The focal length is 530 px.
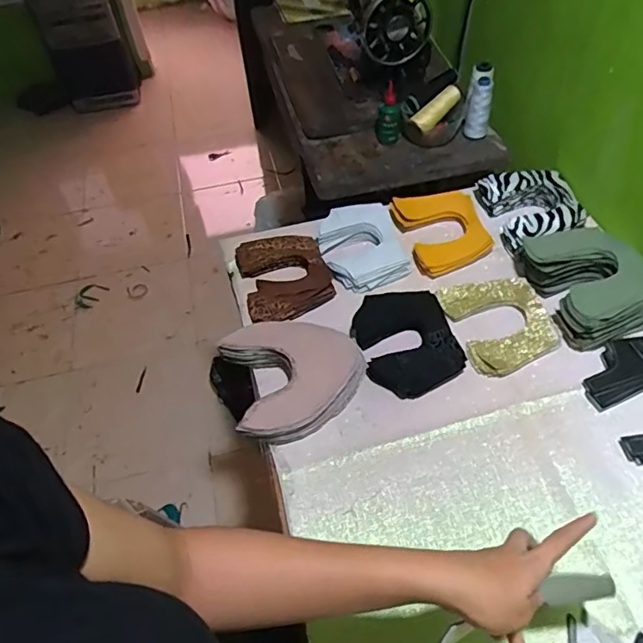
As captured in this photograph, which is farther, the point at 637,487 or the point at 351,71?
the point at 351,71

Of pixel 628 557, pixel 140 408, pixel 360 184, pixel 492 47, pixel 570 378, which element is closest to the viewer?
pixel 628 557

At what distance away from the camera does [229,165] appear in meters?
2.482

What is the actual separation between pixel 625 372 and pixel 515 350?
0.137 meters

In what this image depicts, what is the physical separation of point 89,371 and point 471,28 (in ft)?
4.744

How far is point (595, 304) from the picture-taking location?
0.704 metres

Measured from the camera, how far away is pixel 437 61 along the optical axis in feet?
3.653

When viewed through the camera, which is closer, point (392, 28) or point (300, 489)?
point (300, 489)

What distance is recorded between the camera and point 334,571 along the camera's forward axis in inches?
15.06

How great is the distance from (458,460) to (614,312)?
0.937 feet

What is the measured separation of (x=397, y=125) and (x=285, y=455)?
0.711m

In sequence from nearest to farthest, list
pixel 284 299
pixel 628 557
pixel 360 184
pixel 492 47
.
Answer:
pixel 628 557 < pixel 284 299 < pixel 360 184 < pixel 492 47

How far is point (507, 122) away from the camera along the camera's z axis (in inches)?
44.39

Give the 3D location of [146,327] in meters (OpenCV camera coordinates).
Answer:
(-0.607, 0.019, 1.840)

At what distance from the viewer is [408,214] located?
90.1 cm

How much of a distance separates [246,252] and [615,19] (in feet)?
2.157

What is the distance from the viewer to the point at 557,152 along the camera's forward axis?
0.962 metres

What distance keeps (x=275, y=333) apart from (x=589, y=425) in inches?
16.47

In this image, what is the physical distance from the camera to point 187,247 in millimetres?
2121

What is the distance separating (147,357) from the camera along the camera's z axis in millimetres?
1692

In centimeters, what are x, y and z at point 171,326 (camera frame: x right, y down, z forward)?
(-51.7, 1.6, 183.1)

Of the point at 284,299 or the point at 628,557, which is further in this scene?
the point at 284,299

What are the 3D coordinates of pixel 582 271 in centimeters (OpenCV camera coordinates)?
(37.9, -7.2, 77.0)
